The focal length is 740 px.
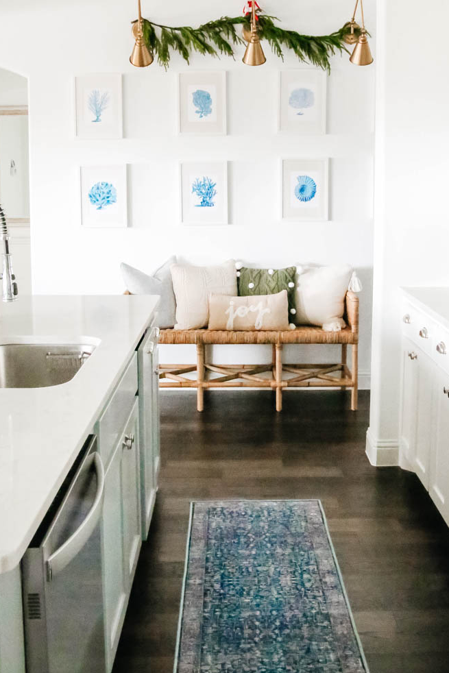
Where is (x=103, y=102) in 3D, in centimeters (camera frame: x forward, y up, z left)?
(477, 154, 79)

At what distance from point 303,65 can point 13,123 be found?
3.32 m

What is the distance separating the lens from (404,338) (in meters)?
3.61

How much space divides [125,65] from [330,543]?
330 centimetres

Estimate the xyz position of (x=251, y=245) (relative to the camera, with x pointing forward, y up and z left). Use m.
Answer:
(4.96, 0.62, -0.19)

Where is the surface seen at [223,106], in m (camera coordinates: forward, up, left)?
(4.75, 1.51, 0.01)

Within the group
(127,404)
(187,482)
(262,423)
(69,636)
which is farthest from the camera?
(262,423)

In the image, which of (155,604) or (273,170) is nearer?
(155,604)

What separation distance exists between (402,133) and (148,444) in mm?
1889

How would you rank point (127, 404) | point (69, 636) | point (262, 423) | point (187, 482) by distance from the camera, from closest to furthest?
point (69, 636)
point (127, 404)
point (187, 482)
point (262, 423)

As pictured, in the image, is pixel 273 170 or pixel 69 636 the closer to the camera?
pixel 69 636

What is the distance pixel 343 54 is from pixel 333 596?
3461mm

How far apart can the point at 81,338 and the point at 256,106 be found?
277cm

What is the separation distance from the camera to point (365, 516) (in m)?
3.25

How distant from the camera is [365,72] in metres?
4.73

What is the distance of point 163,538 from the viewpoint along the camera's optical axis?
10.1ft

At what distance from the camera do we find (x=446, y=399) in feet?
9.48

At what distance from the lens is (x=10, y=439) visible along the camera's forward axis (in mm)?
1622

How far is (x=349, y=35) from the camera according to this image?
4519mm

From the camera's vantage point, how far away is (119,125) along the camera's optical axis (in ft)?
15.7

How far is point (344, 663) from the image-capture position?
7.50ft

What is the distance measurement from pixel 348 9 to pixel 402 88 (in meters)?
1.52

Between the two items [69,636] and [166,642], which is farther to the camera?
[166,642]
